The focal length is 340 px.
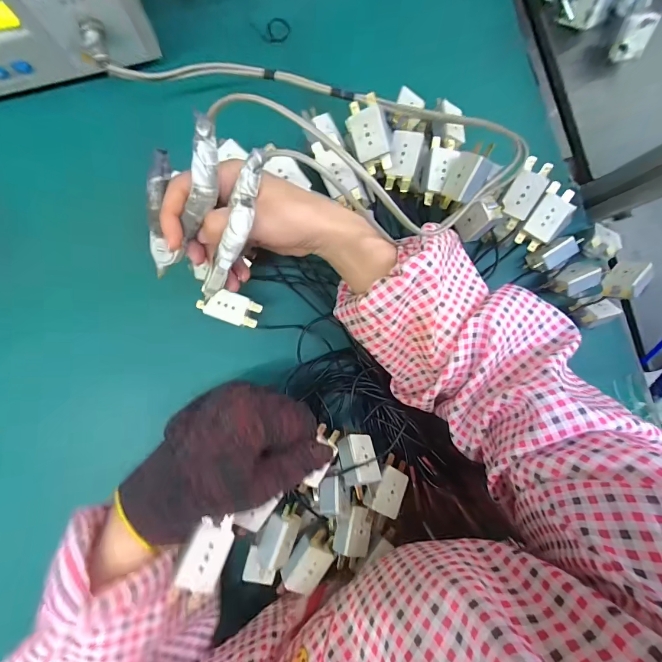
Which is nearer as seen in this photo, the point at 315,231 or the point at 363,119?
the point at 315,231

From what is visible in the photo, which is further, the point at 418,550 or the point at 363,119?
the point at 363,119

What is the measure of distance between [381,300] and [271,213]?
0.319 feet

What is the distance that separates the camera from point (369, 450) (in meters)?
0.290

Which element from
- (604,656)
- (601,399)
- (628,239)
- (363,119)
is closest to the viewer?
(604,656)

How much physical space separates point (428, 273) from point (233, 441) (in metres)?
0.179

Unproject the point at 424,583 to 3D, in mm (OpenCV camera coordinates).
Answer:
(51, 140, 188)

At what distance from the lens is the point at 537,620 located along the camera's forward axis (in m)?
0.161

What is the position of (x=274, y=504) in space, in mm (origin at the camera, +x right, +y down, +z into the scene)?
(-47, 143, 281)

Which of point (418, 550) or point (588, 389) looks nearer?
point (418, 550)

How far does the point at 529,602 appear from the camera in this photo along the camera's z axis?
6.68 inches

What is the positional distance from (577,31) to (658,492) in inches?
18.89

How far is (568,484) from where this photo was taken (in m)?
0.194

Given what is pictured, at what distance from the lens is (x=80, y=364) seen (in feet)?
3.155

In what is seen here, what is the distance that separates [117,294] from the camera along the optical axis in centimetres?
104.1

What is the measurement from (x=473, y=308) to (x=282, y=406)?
0.172 meters

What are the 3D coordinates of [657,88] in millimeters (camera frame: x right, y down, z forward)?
(430, -319, 449)

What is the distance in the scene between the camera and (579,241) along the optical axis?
342 millimetres

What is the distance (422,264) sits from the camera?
237 mm

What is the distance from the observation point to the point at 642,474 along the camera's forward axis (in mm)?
182

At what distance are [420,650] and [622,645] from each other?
8.5 centimetres

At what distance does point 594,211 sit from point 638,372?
183 millimetres

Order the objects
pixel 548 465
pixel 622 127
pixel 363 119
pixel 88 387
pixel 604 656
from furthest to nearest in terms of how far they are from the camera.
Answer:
pixel 88 387
pixel 622 127
pixel 363 119
pixel 548 465
pixel 604 656
